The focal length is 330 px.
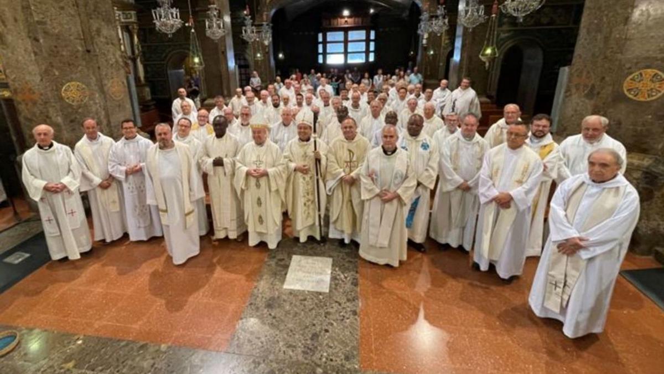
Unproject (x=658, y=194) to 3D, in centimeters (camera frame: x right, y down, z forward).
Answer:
(477, 11, 476)

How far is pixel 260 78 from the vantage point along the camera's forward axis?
19.9m

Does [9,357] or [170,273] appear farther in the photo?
[170,273]

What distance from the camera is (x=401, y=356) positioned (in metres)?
3.23

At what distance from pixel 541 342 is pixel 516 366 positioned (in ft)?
1.69

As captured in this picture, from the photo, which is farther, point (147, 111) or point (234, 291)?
point (147, 111)

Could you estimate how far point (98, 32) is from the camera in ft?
19.5

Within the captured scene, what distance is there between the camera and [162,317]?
12.2 feet

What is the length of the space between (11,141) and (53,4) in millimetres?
3726

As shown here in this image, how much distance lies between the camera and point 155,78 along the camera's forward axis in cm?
1767

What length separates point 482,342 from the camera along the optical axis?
338 cm

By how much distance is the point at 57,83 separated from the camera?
18.3ft

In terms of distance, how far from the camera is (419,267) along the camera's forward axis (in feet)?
15.5

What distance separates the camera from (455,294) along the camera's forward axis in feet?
13.6

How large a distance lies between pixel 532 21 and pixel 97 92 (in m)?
15.1

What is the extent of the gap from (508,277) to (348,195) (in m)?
2.47

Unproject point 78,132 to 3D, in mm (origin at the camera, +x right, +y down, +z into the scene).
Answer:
(-4636, -991, 5949)

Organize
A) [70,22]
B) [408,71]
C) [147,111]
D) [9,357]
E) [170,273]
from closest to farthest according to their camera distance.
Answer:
[9,357] < [170,273] < [70,22] < [147,111] < [408,71]

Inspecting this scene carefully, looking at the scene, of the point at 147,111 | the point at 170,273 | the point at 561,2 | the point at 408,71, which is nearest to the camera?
the point at 170,273

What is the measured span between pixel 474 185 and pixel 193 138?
4.61 meters

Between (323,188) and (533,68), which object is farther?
(533,68)

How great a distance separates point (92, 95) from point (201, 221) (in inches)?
125

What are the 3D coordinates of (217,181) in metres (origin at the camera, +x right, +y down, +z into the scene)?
(-1.84, -0.09, 5.23)
